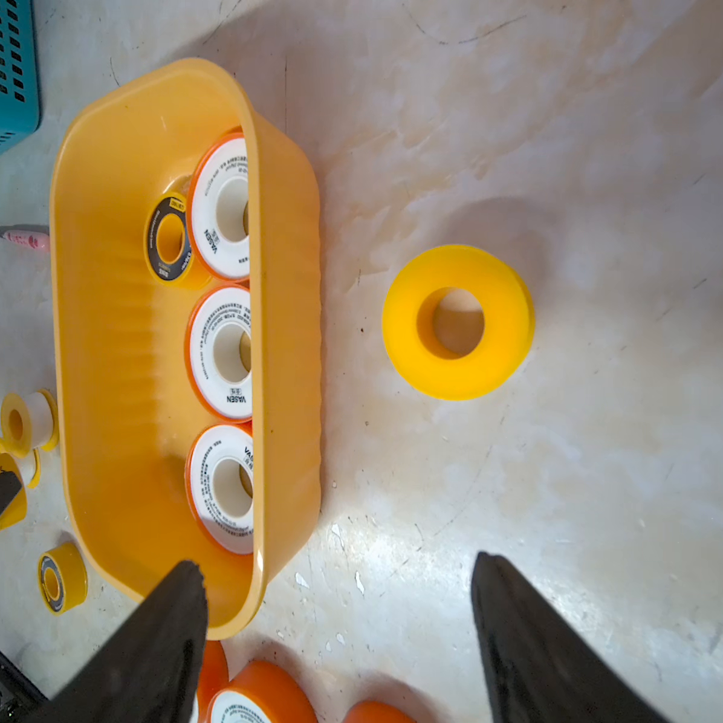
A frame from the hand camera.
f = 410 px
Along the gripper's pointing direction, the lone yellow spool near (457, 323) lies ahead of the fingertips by 11 centimetres.
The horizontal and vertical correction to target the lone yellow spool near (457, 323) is 5 centimetres to the right and 2 centimetres up.
